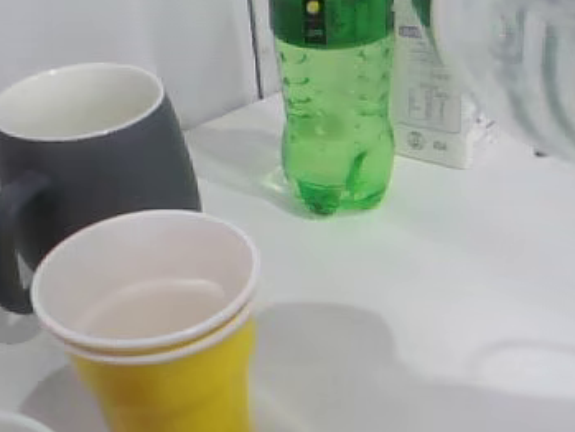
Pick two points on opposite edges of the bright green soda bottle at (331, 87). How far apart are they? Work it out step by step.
Actual size ≈ 5.5 cm
Endpoints: (282, 87), (389, 87)
Size in the image = 389 - 282 = 107 px
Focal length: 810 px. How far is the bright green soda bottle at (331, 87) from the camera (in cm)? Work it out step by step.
Distance from the camera = focal length × actual size / size in the image = 810 × 5.5 / 107 = 41.6 cm
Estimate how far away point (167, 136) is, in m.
0.382
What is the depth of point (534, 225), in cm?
42.1
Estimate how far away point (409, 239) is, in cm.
41.6
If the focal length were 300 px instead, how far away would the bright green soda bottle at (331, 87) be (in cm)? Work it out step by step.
Distance from the camera = focal length × actual size / size in the image = 300 × 5.5 / 107 = 15.4 cm
